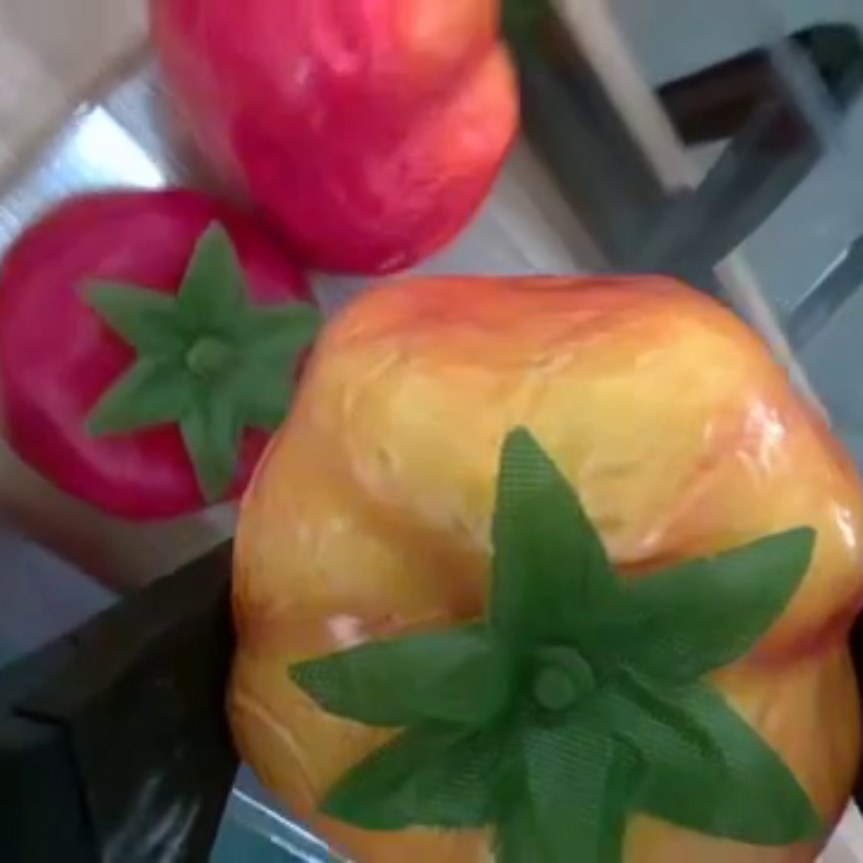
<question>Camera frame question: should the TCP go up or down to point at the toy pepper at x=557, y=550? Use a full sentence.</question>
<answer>As shown by the wrist cam, the gripper reaches the toy pepper at x=557, y=550 in aim by moving up.</answer>
